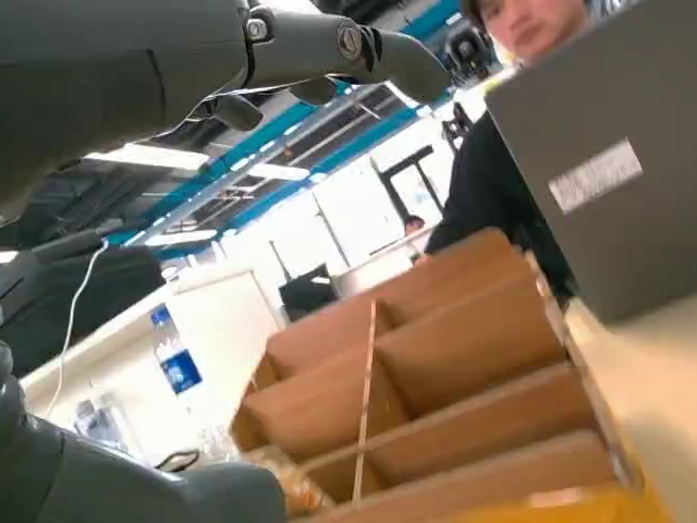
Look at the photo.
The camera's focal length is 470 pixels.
> Tell me how far into the scene the point at (x=448, y=458) sits, measured from the camera.
8.2 inches.
> Can you measure the point at (x=323, y=475) to the point at (x=459, y=253)?
6.3 inches.
> Which is the more distant of the point at (x=553, y=349) and the point at (x=305, y=452)?
The point at (x=305, y=452).
> If I'm looking through this camera, how far away is the point at (x=1, y=292)?
25.8 inches.
